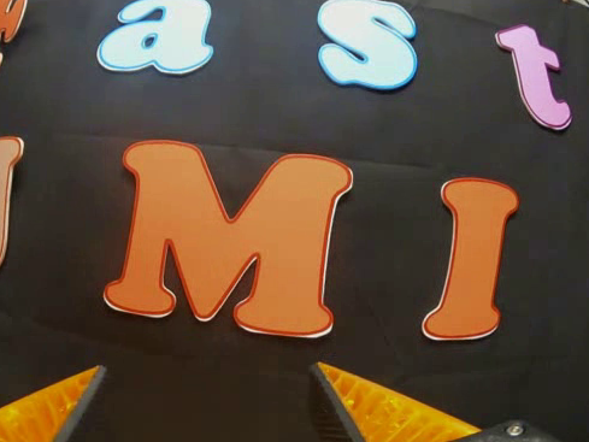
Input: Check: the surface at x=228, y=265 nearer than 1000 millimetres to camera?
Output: Yes
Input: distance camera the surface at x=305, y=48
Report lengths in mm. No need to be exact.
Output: About 639 millimetres.
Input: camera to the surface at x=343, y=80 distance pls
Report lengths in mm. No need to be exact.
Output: It's roughly 632 millimetres from the lens.
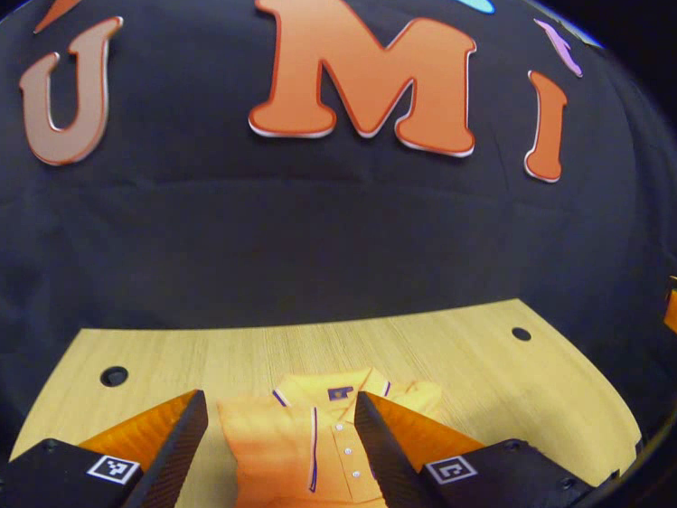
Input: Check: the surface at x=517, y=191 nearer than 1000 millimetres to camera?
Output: Yes
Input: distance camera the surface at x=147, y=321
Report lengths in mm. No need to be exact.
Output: About 493 millimetres.
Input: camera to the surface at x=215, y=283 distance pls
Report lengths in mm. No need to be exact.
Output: It's roughly 504 millimetres from the lens.
